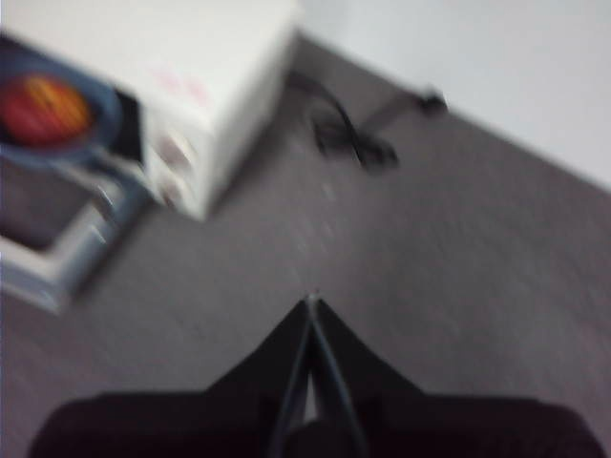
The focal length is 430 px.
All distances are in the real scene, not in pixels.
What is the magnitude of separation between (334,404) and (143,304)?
425 mm

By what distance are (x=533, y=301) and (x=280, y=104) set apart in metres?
0.462

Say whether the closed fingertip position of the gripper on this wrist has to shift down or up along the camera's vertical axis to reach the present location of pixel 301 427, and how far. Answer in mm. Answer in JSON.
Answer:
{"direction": "down", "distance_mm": 20}

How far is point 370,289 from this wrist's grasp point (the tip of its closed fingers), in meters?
0.428

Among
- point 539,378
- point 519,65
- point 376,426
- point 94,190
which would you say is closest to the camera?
point 376,426

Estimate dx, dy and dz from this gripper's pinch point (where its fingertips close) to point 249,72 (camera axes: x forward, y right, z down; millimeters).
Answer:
(248, -56, -163)

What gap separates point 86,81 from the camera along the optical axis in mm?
392

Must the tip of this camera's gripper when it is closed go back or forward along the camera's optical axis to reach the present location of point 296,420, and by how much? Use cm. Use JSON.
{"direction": "back", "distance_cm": 2.9}

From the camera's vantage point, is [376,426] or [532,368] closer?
[376,426]

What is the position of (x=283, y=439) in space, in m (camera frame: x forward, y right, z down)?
(0.081, -0.006, 0.040)

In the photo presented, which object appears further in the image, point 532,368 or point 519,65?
point 519,65

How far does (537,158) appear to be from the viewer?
0.746m

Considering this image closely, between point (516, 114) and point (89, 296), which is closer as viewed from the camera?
point (89, 296)

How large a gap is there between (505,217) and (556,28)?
0.878ft

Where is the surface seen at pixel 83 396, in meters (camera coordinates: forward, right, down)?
(0.417, -0.221, 0.163)

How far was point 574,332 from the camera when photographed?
613 mm

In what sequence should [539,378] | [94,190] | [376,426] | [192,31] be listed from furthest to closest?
[539,378], [94,190], [192,31], [376,426]

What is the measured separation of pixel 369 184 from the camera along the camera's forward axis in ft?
2.038

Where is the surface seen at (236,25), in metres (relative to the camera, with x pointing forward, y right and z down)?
(0.402, -0.071, -0.189)

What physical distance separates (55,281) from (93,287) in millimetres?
38

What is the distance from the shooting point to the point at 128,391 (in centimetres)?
43.4

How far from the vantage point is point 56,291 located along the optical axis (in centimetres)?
44.4

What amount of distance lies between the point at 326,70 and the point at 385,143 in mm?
156

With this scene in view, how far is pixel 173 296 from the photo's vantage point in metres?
0.480

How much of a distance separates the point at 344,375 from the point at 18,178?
0.530 meters

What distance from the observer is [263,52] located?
398 mm

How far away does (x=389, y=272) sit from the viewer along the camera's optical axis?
57.0 cm
